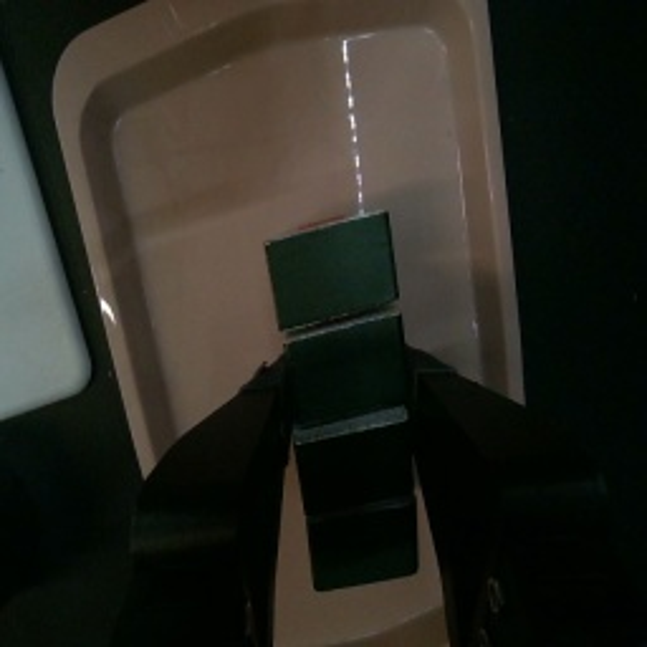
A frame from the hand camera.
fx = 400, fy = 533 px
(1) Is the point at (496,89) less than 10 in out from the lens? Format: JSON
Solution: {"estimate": true}
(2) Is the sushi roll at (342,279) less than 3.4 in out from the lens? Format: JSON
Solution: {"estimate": false}
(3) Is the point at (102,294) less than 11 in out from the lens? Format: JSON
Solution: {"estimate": true}
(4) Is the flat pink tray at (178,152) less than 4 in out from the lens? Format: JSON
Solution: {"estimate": false}
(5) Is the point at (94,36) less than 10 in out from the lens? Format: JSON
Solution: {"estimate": true}
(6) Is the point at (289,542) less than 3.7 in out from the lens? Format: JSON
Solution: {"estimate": false}
